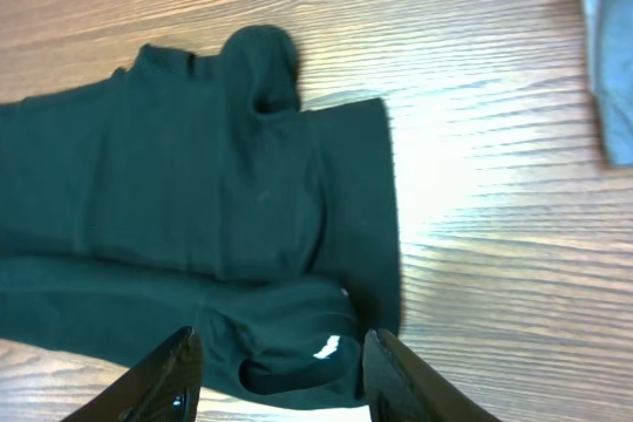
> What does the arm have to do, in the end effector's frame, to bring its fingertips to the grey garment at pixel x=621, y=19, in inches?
8.1 in to the right, then 3.2 in up, then 7.3 in forward
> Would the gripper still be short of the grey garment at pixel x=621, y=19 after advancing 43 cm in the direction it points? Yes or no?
No
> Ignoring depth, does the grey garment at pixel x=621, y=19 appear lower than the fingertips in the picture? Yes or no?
No
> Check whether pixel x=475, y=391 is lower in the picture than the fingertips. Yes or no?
Yes
